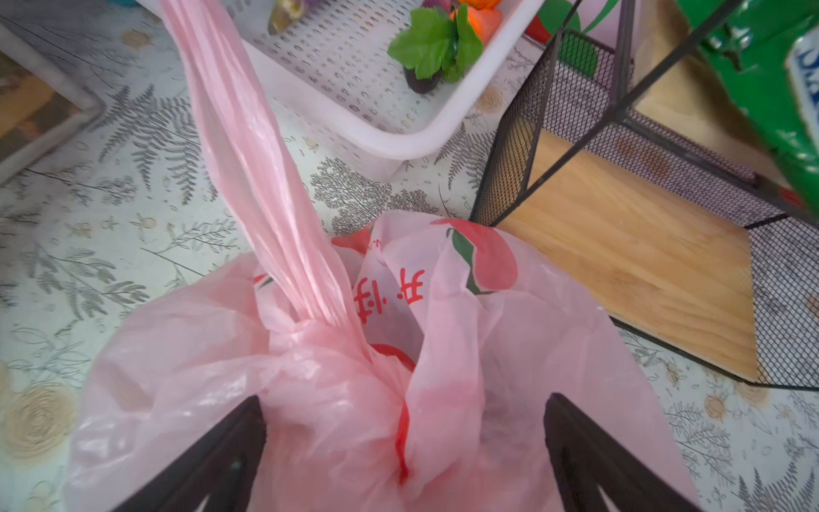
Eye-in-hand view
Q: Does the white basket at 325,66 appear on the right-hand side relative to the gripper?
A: no
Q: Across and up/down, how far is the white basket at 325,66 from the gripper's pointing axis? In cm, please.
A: 7.4 to the left and 11.0 up
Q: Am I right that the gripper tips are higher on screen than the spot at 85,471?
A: yes
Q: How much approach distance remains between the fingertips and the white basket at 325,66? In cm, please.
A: 26.5
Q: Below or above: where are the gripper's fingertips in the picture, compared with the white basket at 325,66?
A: below
